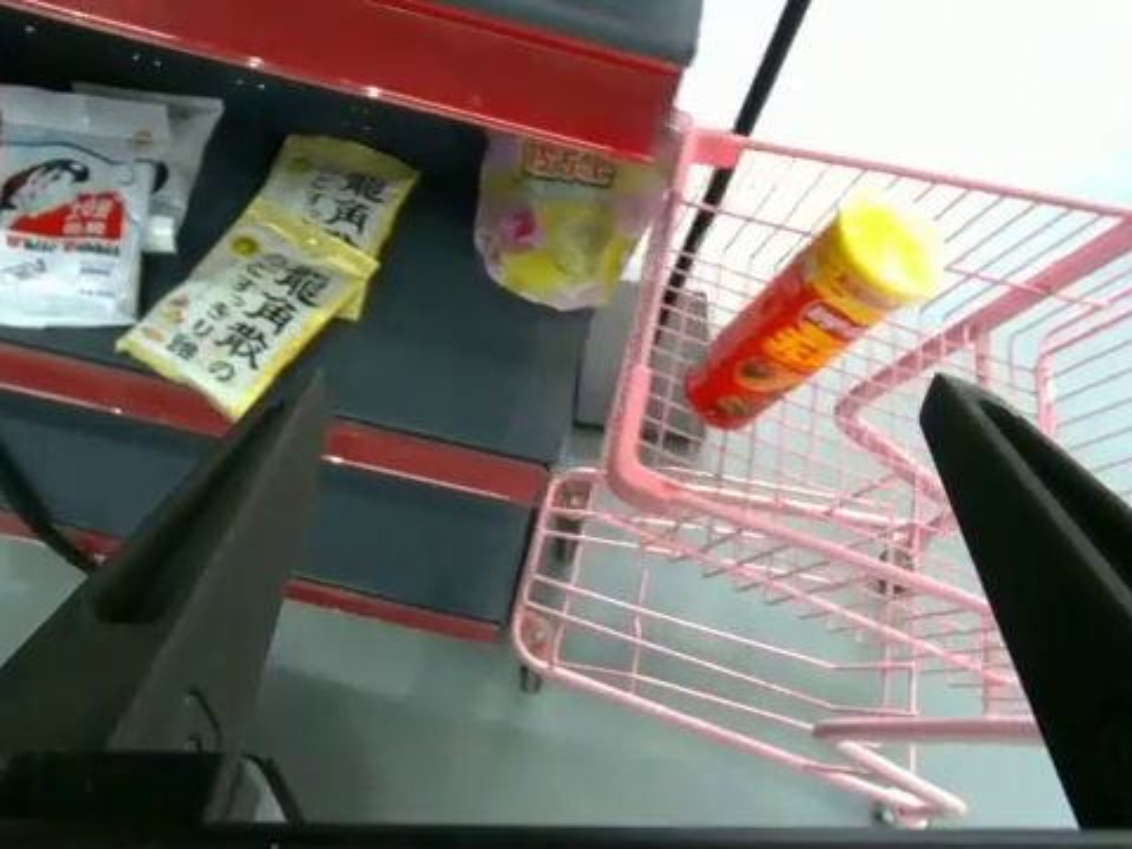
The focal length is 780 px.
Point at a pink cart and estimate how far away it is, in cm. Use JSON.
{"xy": [685, 593], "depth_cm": 118.6}
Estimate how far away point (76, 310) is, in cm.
64.3
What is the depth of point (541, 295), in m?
0.712
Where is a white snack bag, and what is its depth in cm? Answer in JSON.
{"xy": [81, 142], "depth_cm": 67.0}
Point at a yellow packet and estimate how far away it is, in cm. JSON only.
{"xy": [222, 333], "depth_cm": 64.2}
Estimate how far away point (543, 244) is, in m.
0.679
